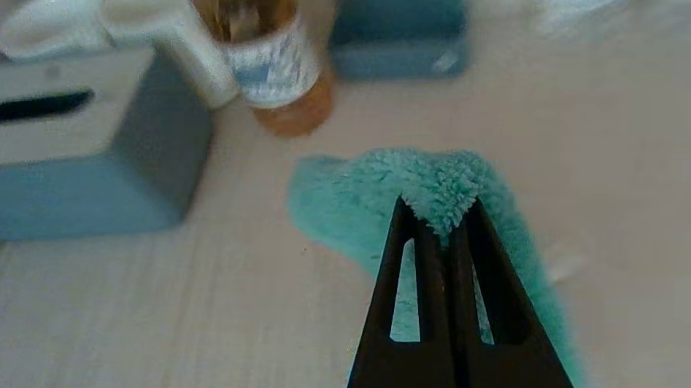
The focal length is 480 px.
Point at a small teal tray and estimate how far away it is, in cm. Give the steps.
Pixel: (398, 30)
Edge pixels: (332, 33), (466, 31)
Size in pixels = sqrt((466 - 332)^2 + (33 - 31)^2) = 134 px
True size: about 11.3 cm
Distance = focal length * true size / size in pixels = 480 * 11.3 / 134 = 40.5 cm
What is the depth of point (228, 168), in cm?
38.6
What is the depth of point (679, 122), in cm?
33.6
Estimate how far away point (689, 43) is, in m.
0.379
